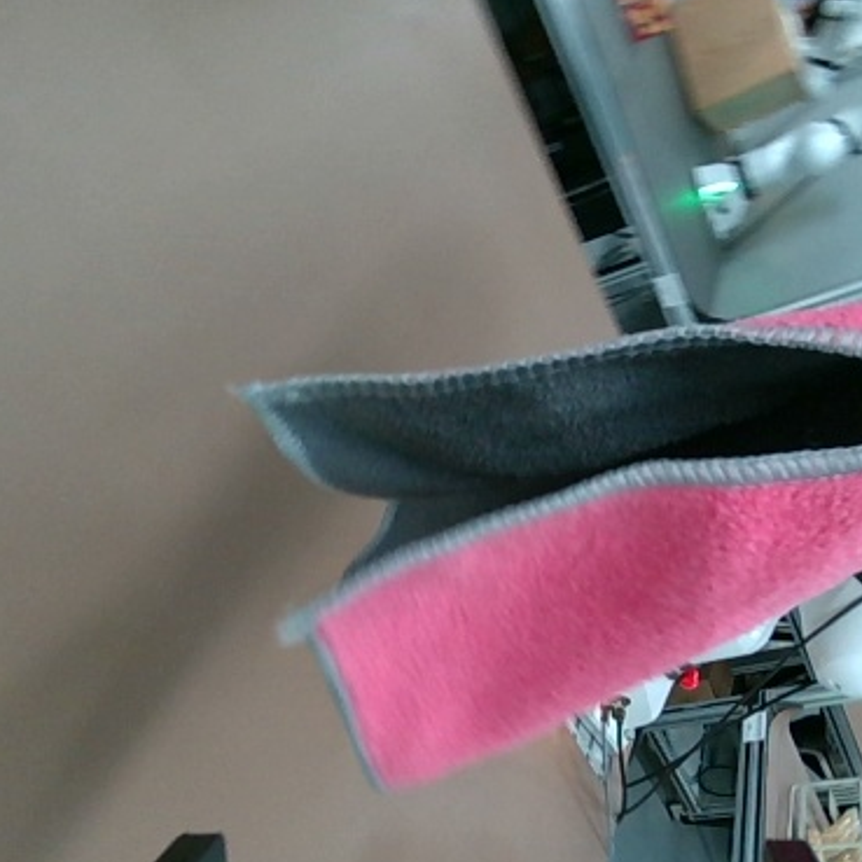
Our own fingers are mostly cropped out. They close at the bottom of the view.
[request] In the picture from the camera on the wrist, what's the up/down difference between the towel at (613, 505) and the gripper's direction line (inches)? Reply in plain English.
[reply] Moving 2.3 inches up aligns it.
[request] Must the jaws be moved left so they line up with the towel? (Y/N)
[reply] N
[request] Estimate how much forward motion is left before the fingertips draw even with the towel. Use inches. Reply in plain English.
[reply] 3.4 inches ahead.
